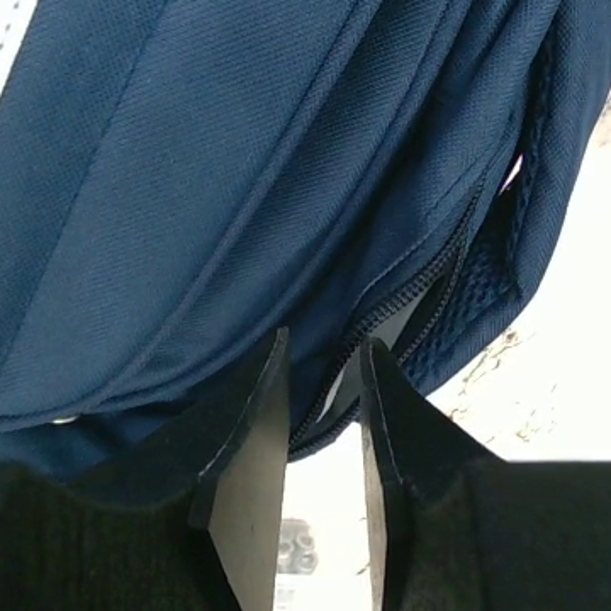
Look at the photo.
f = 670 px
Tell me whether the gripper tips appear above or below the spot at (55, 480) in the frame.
above

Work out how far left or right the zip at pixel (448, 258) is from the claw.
right by 0.030 meters

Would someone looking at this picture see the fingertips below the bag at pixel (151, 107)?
yes

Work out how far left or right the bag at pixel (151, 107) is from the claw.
left by 0.034 meters

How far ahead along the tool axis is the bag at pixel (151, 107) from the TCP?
0.028 meters

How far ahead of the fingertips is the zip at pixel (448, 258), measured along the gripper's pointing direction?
0.028 meters

